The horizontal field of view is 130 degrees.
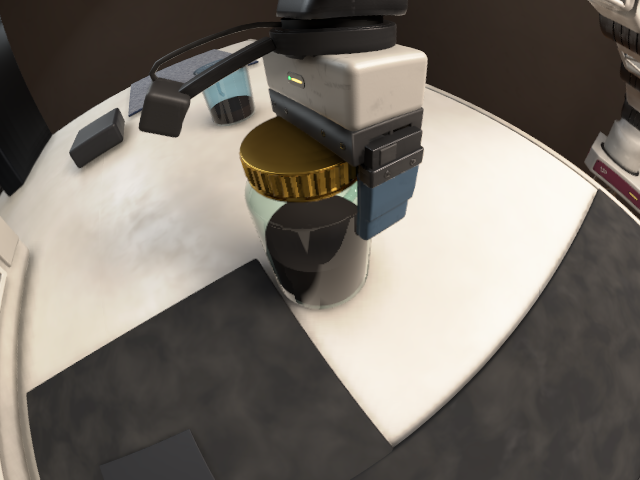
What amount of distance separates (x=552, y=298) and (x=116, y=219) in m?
0.594

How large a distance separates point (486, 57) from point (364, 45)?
207.6 centimetres

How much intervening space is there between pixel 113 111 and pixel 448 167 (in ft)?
2.756

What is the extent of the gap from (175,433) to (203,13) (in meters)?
2.581

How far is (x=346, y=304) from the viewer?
254 mm

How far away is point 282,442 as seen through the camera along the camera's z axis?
6.80 inches

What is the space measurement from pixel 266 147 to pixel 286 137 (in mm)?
15

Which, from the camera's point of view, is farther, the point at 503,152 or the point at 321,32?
the point at 503,152

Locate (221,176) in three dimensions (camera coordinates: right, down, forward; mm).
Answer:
(-149, -96, 401)

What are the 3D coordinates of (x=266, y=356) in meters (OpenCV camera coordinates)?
(-0.045, 0.097, 0.219)

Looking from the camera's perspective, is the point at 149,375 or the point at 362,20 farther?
the point at 149,375

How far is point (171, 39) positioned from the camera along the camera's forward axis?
5.323ft

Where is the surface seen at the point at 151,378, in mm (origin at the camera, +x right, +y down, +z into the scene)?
(-156, 129, 207)

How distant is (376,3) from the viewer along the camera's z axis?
0.094 m

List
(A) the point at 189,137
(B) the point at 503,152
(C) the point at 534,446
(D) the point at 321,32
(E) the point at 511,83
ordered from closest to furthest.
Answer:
(D) the point at 321,32 < (C) the point at 534,446 < (B) the point at 503,152 < (A) the point at 189,137 < (E) the point at 511,83

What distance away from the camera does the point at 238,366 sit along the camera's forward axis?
214 millimetres

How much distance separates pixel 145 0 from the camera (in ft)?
4.175

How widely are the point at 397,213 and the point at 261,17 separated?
8.642 ft

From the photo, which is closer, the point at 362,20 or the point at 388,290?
the point at 362,20

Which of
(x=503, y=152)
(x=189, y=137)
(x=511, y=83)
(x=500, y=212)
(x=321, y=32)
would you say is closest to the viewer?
(x=321, y=32)

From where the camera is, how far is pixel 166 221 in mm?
352

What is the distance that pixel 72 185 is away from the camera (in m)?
0.482

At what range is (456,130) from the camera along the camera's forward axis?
1.423 ft
